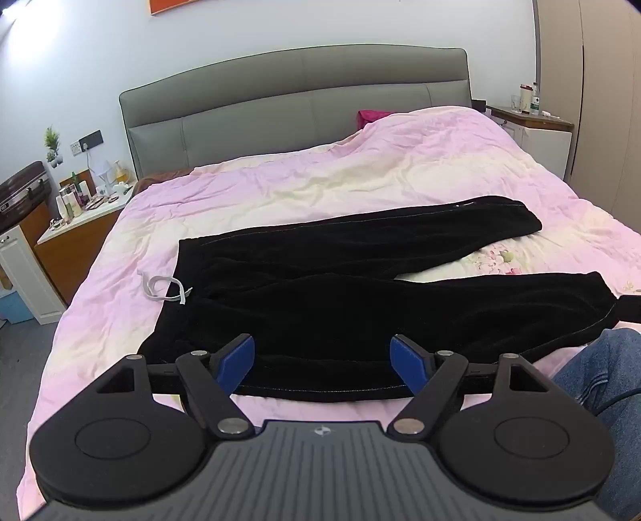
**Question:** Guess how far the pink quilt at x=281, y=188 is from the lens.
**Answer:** About 34.6 in.

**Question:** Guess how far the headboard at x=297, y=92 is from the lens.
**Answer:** About 49.1 in.

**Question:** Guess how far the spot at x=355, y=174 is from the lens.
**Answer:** About 34.4 in.

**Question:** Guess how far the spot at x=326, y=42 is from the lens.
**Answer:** About 48.1 in.

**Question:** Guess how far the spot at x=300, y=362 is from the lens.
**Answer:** About 16.2 in.

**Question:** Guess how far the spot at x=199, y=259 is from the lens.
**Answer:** About 24.7 in.

